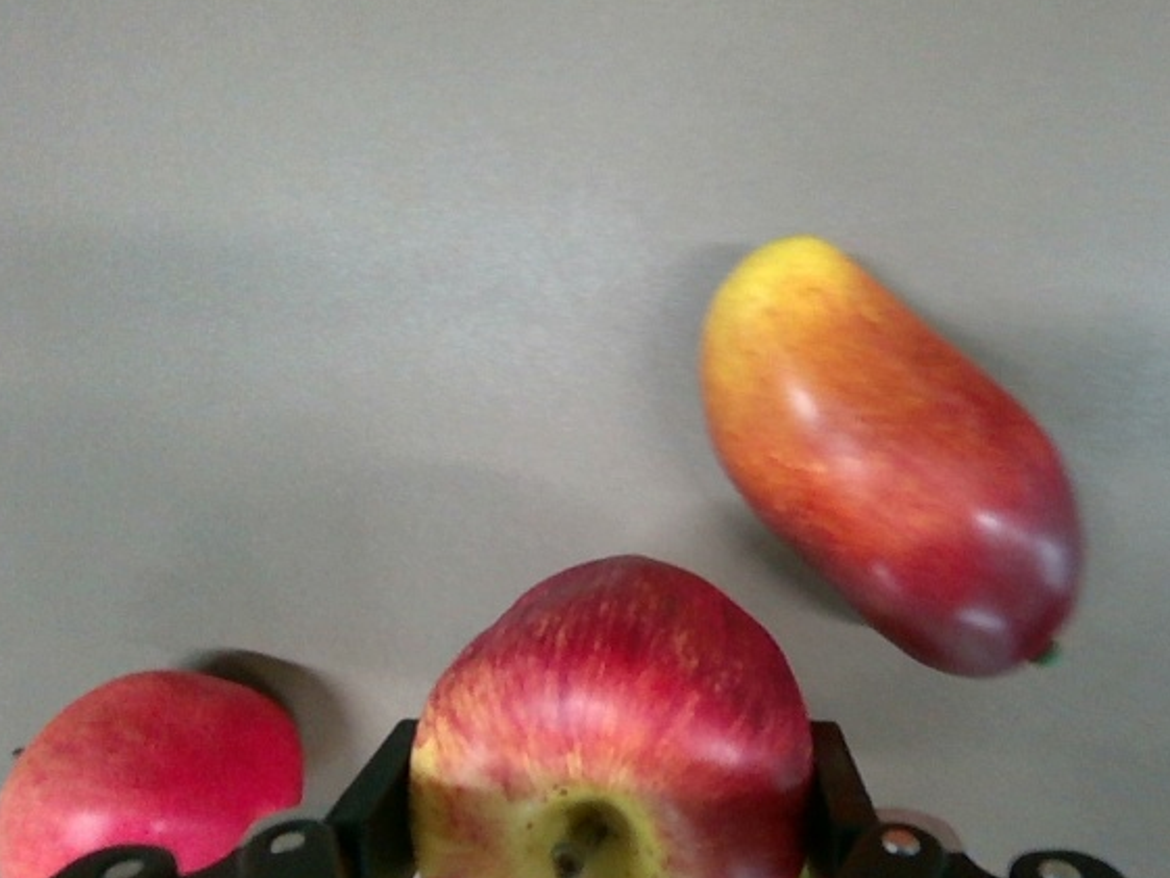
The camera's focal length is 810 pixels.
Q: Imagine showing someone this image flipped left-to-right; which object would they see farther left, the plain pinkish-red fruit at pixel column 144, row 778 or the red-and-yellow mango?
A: the red-and-yellow mango
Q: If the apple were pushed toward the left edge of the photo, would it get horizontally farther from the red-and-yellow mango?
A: yes
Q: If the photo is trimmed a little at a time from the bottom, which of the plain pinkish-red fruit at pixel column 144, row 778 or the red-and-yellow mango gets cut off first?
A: the plain pinkish-red fruit
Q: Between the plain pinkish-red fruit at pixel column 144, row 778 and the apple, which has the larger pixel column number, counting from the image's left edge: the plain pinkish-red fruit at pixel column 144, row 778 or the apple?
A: the apple
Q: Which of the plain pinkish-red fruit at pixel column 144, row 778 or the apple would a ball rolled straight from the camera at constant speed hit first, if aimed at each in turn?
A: the apple
